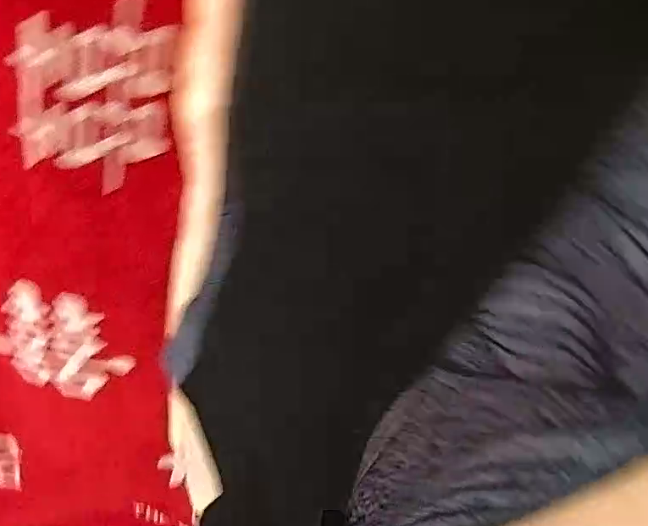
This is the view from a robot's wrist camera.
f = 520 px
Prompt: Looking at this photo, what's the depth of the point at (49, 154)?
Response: Roughly 46.4 centimeters from the viewpoint.

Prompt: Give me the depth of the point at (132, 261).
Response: 58.4 centimeters.

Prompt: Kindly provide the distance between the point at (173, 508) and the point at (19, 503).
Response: Around 37.4 centimeters, point to point.

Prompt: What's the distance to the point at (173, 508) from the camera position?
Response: Its depth is about 98.1 centimeters.

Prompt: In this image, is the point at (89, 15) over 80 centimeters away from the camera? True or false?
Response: False.

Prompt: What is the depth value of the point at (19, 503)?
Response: Roughly 93.4 centimeters from the viewpoint.

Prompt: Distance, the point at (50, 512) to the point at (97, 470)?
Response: ~28.2 centimeters

